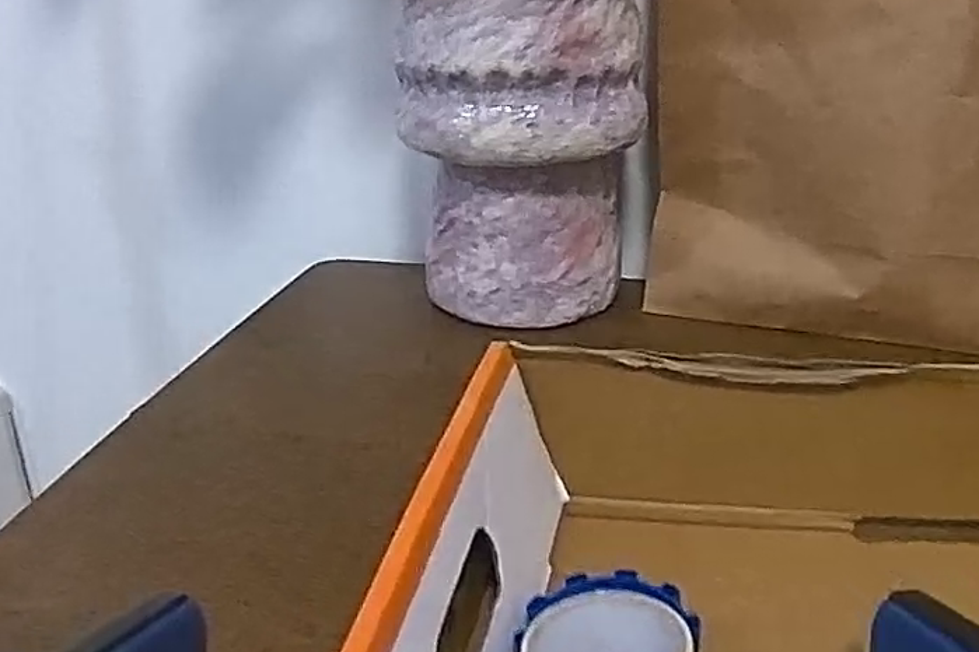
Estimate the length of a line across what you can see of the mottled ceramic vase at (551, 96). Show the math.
Physical size ≈ 12.7 cm
Opposite edges: (400, 100), (644, 95)
Size in the image = √((644 − 400)² + (100 − 95)²) = 244 px
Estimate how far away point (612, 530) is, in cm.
38.9
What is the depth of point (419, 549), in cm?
26.5
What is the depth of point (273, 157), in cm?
69.7
